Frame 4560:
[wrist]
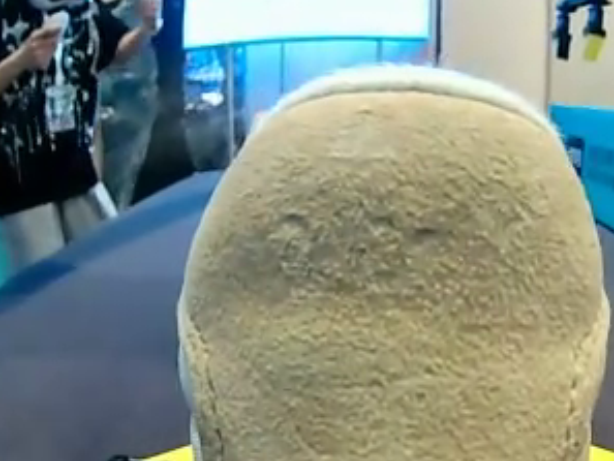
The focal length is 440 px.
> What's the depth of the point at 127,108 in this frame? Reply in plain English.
The distance between the camera and the point at 127,108 comes out to 227.0cm.
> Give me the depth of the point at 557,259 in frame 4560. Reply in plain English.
From where the picture was taken, the point at 557,259 in frame 4560 is about 5.4cm away.
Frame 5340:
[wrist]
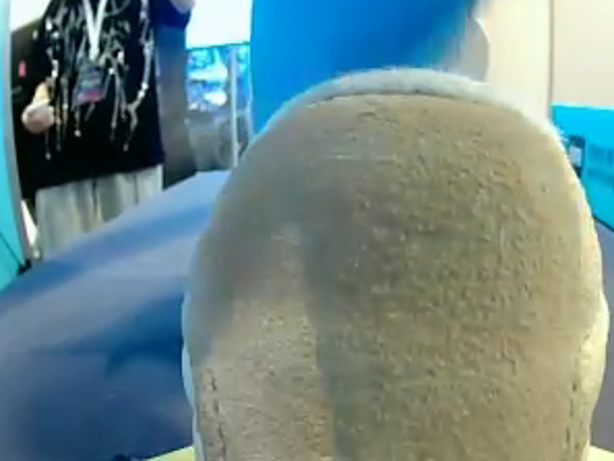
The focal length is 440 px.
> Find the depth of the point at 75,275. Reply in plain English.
Looking through the camera, the point at 75,275 is about 37.7cm away.
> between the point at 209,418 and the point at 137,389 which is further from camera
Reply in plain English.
Between the point at 137,389 and the point at 209,418, the one that lies farther from the camera is the point at 137,389.
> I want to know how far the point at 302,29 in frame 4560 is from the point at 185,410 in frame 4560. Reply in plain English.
The distance from the point at 302,29 in frame 4560 to the point at 185,410 in frame 4560 is 178.0cm.
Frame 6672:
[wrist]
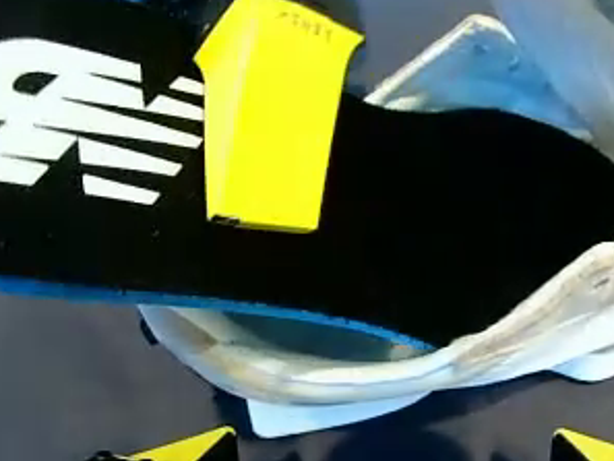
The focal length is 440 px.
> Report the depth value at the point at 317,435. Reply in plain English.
The camera sees the point at 317,435 at a depth of 17.7cm.
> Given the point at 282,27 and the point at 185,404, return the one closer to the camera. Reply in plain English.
Looking at the point at 282,27 and the point at 185,404, the camera sits closer to the point at 282,27.
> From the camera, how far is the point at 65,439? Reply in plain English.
The distance between the lens and the point at 65,439 is 19.9cm.
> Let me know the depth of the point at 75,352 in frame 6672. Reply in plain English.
The estimated depth of the point at 75,352 in frame 6672 from the camera is 22.1cm.
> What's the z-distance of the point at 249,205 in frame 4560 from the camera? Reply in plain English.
Measured from the camera, the point at 249,205 in frame 4560 is 6.3cm away.
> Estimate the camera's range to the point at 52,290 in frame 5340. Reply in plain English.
The point at 52,290 in frame 5340 sits 34.7cm from the camera.
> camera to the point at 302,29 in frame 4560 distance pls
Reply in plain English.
The point at 302,29 in frame 4560 sits 170.6cm from the camera.
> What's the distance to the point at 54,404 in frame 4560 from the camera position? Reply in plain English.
Measured from the camera, the point at 54,404 in frame 4560 is 19.2cm away.
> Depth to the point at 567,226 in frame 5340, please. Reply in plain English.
In camera coordinates, the point at 567,226 in frame 5340 has a depth of 6.0cm.
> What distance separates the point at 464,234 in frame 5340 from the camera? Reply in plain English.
The depth of the point at 464,234 in frame 5340 is 6.0cm.
